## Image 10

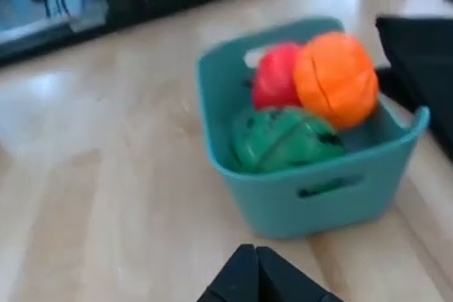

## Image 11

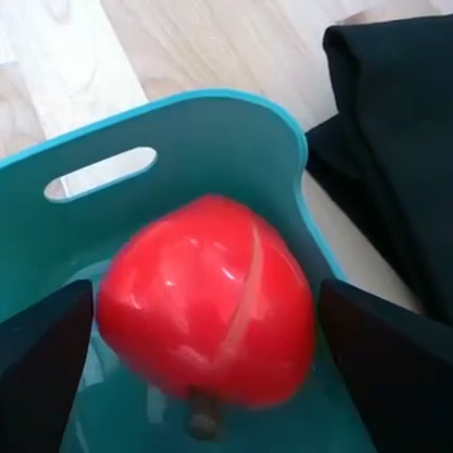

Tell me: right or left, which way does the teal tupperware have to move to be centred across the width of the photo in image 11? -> Right
